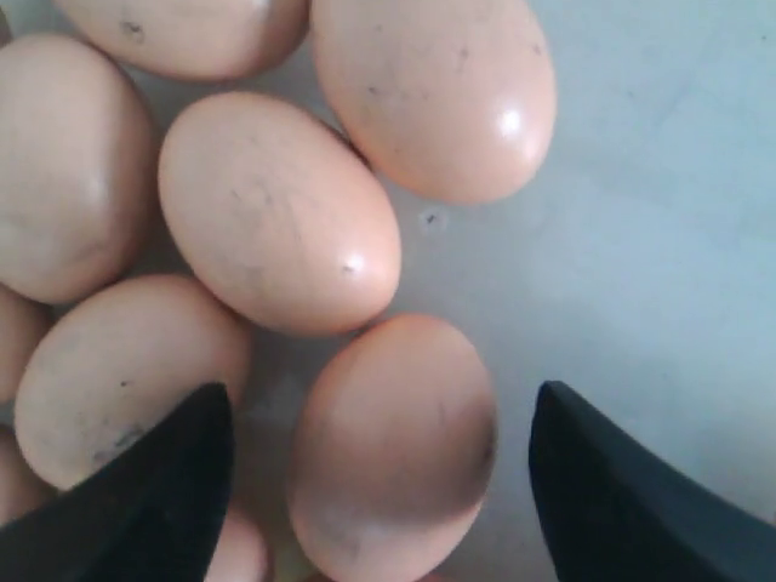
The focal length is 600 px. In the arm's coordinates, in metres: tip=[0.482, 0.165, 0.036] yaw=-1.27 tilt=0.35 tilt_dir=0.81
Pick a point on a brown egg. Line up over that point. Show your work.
Brown egg: pixel (393, 449)
Going straight down, the gripper lands at: (383, 424)
Offset right in the image ≈ 0.004 m
Offset up in the image ≈ 0.000 m
Image right, in the arm's axes = (cos(yaw), sin(yaw)) = (cos(-1.27), sin(-1.27)) = (0.296, -0.955)
Image up, in the arm's axes = (-sin(yaw), cos(yaw)) = (0.955, 0.296)
Move = offset right × image right + offset up × image up = 0.004 × (0.296, -0.955) + 0.000 × (0.955, 0.296) = (0.001, -0.004) m
Goal = tip + move = (0.482, 0.165) + (0.001, -0.004) = (0.483, 0.161) m
Length of the move = √(0.001² + (-0.004)²) = 0.004 m
Lined up before moving (within 0.02 m)? 0.004 < 0.02, so yes
